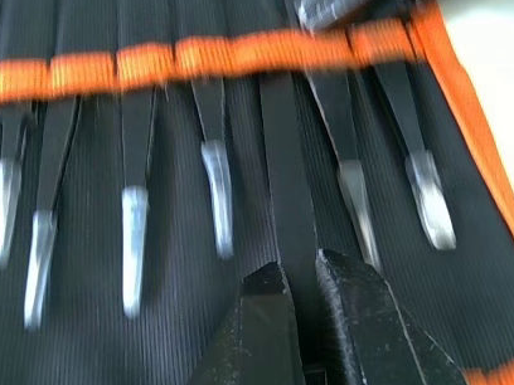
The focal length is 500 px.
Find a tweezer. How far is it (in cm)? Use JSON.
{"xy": [62, 112], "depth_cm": 12.0}
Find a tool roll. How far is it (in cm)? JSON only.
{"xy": [107, 133], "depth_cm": 11.9}
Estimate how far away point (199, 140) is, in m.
0.119
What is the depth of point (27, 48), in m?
0.126
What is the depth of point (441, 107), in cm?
12.7
